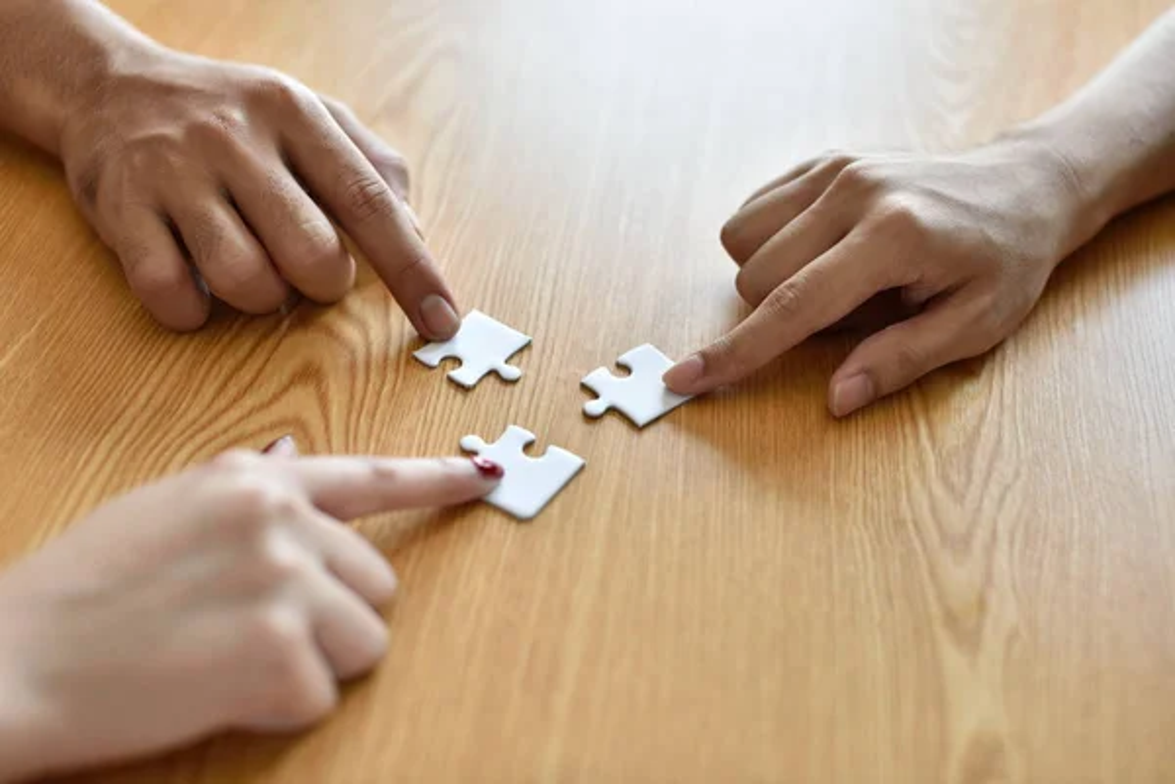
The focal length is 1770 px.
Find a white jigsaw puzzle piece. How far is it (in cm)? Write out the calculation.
Location: (523, 471)
Opposite edges: (461, 441), (561, 489)
Size in pixels = sqrt((561 - 461)^2 + (489 - 441)^2) = 111 px
Actual size: about 3.6 cm
Depth = focal length * actual size / size in pixels = 1770 * 3.6 / 111 = 57.4 cm
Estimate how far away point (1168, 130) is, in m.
0.688
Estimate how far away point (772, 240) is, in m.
0.638
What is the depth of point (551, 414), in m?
0.601
